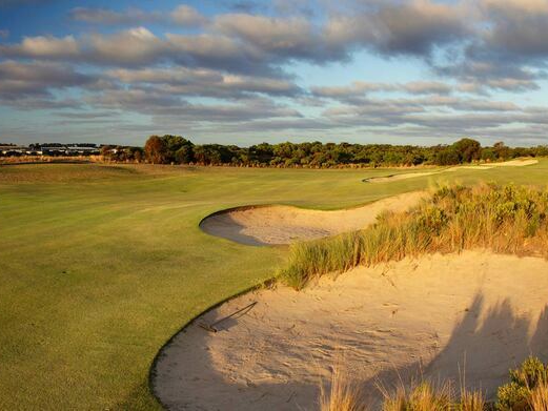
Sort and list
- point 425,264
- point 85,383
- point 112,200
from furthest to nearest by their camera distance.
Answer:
point 112,200 > point 425,264 > point 85,383

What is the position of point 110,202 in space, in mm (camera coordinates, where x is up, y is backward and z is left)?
(106, -18103, 5403)

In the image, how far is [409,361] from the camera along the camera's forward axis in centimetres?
558

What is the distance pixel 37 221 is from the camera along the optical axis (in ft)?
43.4

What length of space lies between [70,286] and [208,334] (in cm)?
252

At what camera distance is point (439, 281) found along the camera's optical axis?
7.86 metres

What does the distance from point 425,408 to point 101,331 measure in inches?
157

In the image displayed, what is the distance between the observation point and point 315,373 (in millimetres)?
5458

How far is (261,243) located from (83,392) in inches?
334

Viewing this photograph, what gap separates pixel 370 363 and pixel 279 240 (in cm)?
811

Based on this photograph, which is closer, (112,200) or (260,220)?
(260,220)

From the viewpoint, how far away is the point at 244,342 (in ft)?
21.0

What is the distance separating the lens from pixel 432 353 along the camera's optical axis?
5.70 metres

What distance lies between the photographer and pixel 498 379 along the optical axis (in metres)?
4.61

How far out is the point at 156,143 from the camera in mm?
62239

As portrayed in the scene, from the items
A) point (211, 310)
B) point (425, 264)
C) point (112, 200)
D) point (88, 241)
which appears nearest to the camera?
point (211, 310)

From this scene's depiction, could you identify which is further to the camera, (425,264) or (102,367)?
(425,264)

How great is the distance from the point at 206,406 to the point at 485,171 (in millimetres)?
20544

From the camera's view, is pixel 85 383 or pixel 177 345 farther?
pixel 177 345

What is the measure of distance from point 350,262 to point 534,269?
305 centimetres

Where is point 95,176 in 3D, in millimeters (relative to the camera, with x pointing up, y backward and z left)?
(1625, -29705, 9688)

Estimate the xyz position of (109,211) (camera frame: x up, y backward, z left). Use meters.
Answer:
(-0.17, -14.85, 4.46)

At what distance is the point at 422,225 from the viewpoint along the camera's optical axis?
9.58 metres
